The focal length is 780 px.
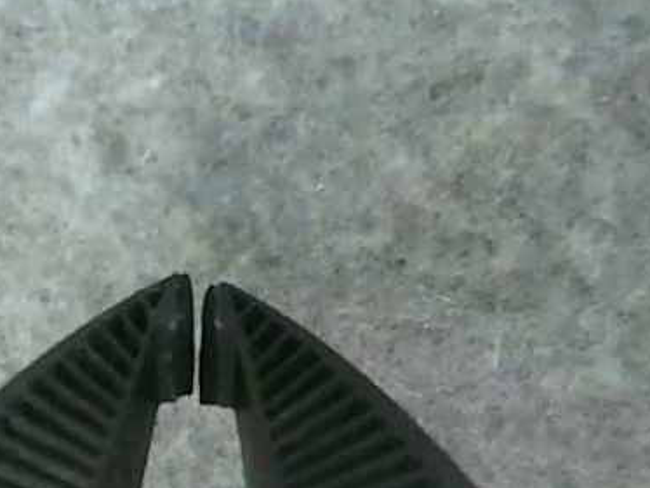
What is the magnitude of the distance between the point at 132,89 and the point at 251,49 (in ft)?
0.07

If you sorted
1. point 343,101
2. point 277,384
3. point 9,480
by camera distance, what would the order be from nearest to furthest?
point 9,480, point 277,384, point 343,101

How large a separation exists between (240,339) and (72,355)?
0.076 feet

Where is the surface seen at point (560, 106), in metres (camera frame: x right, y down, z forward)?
(0.038, -0.022, 0.129)

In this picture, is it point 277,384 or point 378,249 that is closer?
point 277,384

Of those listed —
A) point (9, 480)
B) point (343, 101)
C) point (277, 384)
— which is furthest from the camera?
point (343, 101)

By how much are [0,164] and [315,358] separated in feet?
0.20

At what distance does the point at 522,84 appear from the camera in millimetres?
128

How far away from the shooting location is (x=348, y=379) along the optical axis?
0.346 feet

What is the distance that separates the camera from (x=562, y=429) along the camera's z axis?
0.15 meters

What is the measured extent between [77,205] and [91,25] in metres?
0.03

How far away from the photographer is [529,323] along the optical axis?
0.14 meters

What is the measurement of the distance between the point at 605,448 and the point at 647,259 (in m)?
0.04

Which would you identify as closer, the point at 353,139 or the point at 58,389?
the point at 58,389

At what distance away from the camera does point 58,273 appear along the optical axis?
129mm

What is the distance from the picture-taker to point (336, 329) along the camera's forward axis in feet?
0.45

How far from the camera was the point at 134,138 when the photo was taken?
0.408 feet

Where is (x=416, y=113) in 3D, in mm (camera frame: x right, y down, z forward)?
(15, -21, 127)

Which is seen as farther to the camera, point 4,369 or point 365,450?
point 4,369

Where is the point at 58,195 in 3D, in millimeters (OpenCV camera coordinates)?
(-44, -8, 126)

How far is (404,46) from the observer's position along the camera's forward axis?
12.4 cm

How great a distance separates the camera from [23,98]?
121mm
